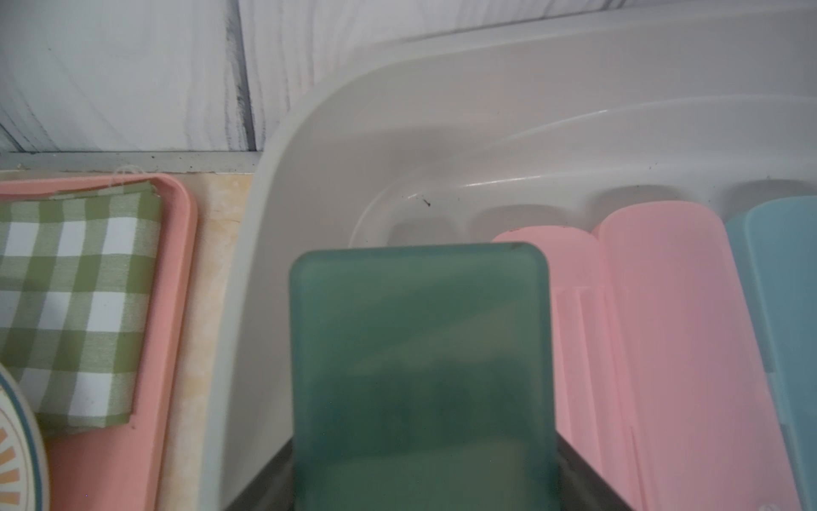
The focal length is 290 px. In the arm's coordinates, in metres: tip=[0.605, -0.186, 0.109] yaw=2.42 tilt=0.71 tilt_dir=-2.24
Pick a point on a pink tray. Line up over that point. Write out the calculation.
Pink tray: pixel (103, 463)
Going straight down, the gripper lands at: (423, 396)
Gap right in the image ~ -0.215 m
Gap up in the image ~ -0.044 m
Image right, in the arm's axes = (cos(yaw), sin(yaw)) = (cos(2.42), sin(2.42)) = (-0.751, 0.661)
Image up, in the arm's axes = (-sin(yaw), cos(yaw)) = (-0.661, -0.751)
Move = gap right * image right + gap up * image up = -0.215 * (-0.751, 0.661) + (-0.044) * (-0.661, -0.751) = (0.191, -0.109) m
Goal = tip + move = (0.605, -0.186) + (0.191, -0.109) = (0.796, -0.295) m
Length of the move = sqrt(0.191**2 + (-0.109)**2) = 0.220 m
Lined up to begin with (within 0.02 m)? 0.220 >= 0.02, so no
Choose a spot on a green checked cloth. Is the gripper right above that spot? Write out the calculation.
Green checked cloth: pixel (78, 242)
Going straight down, the gripper lands at: (423, 396)
Gap right in the image ~ -0.248 m
Gap up in the image ~ 0.096 m
Image right, in the arm's axes = (cos(yaw), sin(yaw)) = (cos(2.42), sin(2.42)) = (-0.751, 0.661)
Image up, in the arm's axes = (-sin(yaw), cos(yaw)) = (-0.661, -0.751)
Move = gap right * image right + gap up * image up = -0.248 * (-0.751, 0.661) + 0.096 * (-0.661, -0.751) = (0.123, -0.236) m
Goal = tip + move = (0.605, -0.186) + (0.123, -0.236) = (0.728, -0.422) m
Length of the move = sqrt(0.123**2 + (-0.236)**2) = 0.266 m
Lined up (within 0.02 m)? 0.266 >= 0.02, so no
